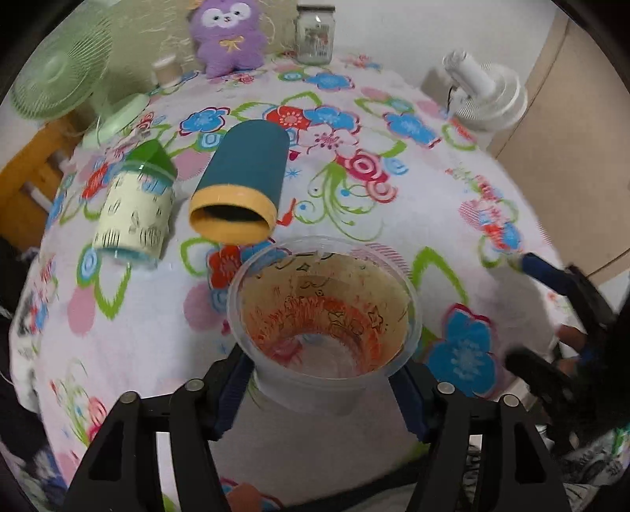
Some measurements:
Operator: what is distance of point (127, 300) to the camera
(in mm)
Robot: about 166 mm
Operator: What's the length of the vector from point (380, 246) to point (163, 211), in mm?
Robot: about 182 mm
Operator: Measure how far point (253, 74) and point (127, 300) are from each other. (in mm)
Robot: about 430 mm
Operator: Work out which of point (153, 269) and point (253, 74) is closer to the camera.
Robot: point (153, 269)
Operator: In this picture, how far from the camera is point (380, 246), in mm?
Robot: about 195 mm
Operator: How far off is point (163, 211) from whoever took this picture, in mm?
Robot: about 162 mm
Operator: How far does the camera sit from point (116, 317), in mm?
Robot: about 160 mm
